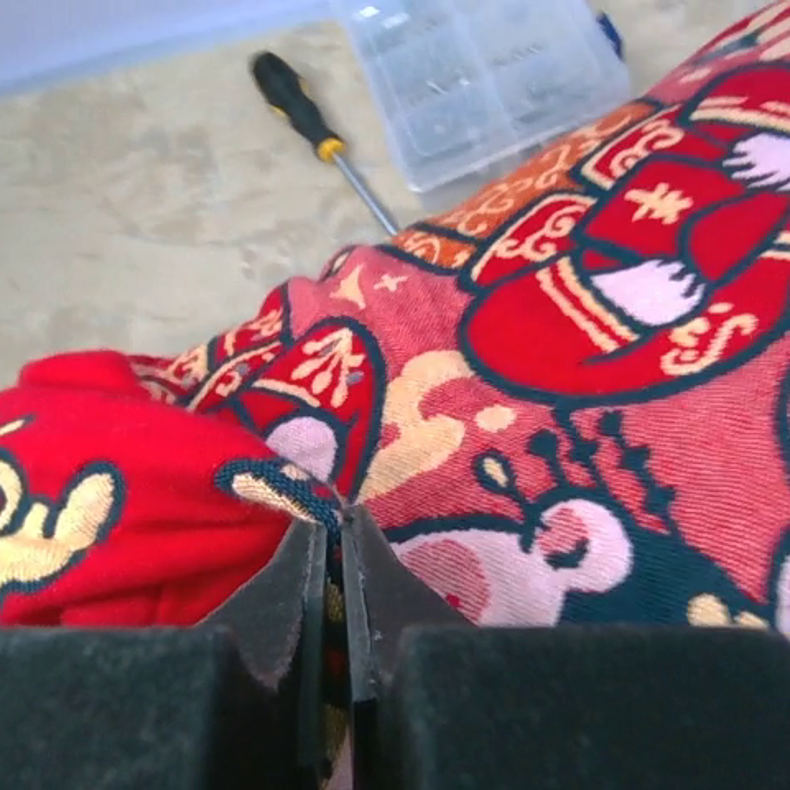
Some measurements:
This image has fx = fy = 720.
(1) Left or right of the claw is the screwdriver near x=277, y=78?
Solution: Easy: left.
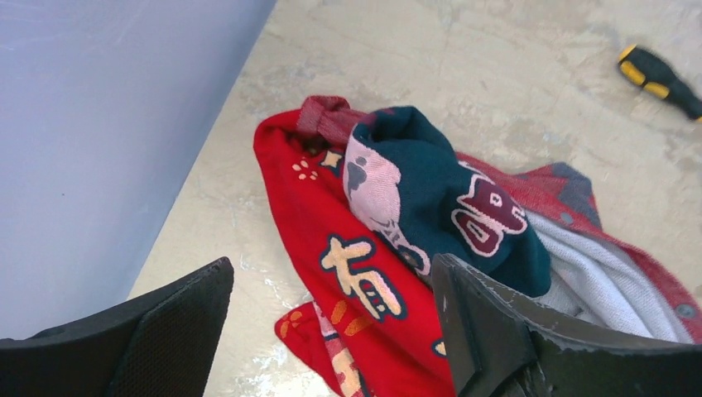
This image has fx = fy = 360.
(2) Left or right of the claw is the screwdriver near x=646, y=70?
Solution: Easy: right.
